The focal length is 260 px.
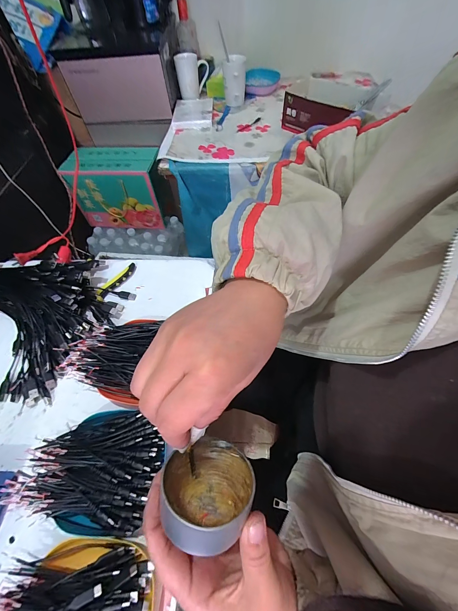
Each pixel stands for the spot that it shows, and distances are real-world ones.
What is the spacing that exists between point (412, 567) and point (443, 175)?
0.258 m

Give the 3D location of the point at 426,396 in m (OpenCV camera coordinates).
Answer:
(0.143, 0.066, 0.190)

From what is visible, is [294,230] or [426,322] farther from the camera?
[294,230]

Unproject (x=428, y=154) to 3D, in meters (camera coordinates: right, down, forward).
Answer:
(0.142, -0.108, 0.187)

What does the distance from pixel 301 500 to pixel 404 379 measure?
0.194 m

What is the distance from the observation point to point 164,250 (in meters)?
1.030

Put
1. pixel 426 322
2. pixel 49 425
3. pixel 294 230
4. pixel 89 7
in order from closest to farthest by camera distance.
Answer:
pixel 426 322 → pixel 294 230 → pixel 49 425 → pixel 89 7

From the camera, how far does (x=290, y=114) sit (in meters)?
0.746

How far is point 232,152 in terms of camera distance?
736mm

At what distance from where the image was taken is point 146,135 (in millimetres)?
889

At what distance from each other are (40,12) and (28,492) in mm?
1277

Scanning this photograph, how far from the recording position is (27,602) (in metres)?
0.263

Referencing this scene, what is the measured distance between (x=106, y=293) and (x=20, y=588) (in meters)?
0.404

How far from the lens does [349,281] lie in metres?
0.302

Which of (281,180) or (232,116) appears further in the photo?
(232,116)

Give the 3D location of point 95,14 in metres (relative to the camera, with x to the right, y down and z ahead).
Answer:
(-0.389, -0.845, 0.762)

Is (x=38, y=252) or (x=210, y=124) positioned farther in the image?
(x=210, y=124)

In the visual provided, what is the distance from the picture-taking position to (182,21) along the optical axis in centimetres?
81.5

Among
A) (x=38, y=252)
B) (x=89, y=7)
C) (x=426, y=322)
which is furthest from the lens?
(x=89, y=7)

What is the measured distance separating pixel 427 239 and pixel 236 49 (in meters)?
1.048

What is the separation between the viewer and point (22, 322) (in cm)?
48.7

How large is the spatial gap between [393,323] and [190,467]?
19.8 centimetres

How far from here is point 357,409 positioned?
0.234 m
